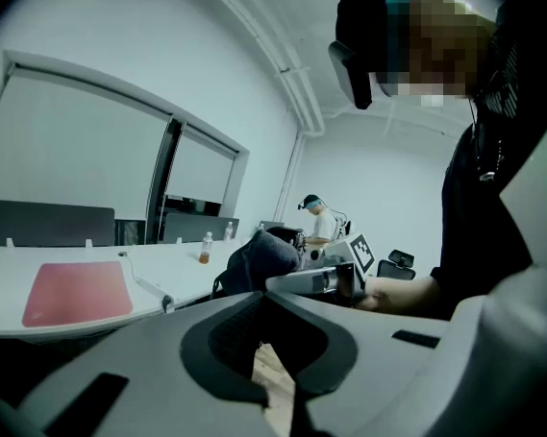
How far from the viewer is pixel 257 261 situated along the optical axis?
175 millimetres

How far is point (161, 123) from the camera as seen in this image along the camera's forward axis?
746 millimetres

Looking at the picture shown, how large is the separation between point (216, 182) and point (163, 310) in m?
1.244

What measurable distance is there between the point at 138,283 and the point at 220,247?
2.253ft

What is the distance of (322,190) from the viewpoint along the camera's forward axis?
222.3 cm

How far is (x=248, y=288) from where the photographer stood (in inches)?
6.87

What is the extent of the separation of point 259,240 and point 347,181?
7.571ft

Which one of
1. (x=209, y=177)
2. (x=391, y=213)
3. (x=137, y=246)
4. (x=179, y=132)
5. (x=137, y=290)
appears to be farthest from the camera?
(x=391, y=213)

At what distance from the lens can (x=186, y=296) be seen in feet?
1.448

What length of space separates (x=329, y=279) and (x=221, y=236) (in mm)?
1184

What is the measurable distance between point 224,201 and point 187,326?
1.544 m

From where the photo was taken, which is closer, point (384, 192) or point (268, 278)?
point (268, 278)

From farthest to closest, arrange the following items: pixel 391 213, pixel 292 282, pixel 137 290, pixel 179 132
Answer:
pixel 391 213
pixel 179 132
pixel 137 290
pixel 292 282

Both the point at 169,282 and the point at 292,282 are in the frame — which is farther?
the point at 169,282

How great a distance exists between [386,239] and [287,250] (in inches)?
93.15

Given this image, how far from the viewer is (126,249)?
517 millimetres

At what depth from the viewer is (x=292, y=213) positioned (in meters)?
2.374

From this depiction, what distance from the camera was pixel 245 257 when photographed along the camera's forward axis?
189 mm

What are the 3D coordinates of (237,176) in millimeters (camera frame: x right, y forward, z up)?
(-368, 1461, 447)

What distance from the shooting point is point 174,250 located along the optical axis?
2.405ft

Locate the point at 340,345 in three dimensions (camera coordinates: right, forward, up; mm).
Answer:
(30, 48, -54)

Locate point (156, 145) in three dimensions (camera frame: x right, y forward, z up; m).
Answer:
(-0.806, 0.771, 0.523)
